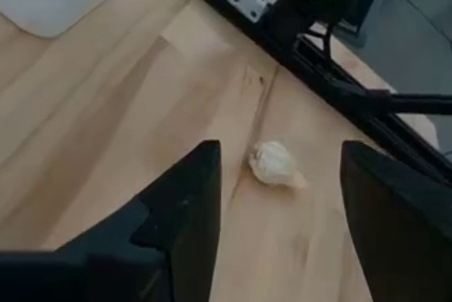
please estimate depth for the bulb
Answer in m. -> 0.425 meters.
